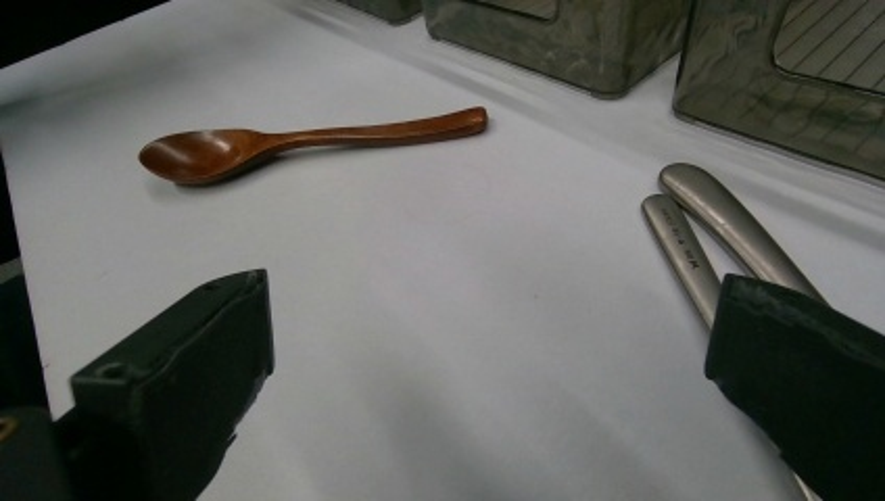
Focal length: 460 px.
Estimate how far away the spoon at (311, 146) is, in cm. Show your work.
Real size ≈ 17.6 cm
Edge pixels: (143, 163), (484, 129)
Size in pixels = √((484 − 143)² + (163 − 129)²) = 343 px
Distance = focal length × real size / size in pixels = 460 × 17.6 / 343 = 23.6 cm
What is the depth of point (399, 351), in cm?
15.3
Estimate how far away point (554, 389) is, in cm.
13.4
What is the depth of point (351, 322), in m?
0.164
